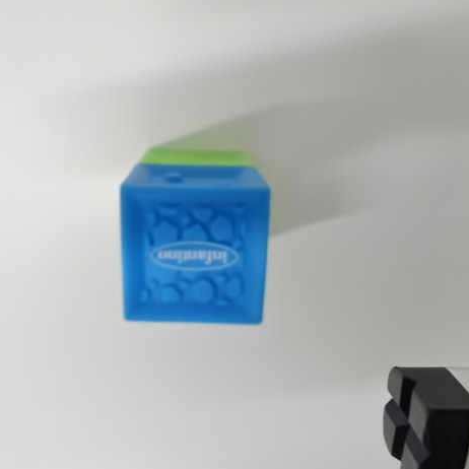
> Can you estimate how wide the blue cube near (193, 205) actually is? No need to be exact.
Roughly 0.05 metres
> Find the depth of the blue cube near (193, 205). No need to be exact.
Roughly 0.18 metres
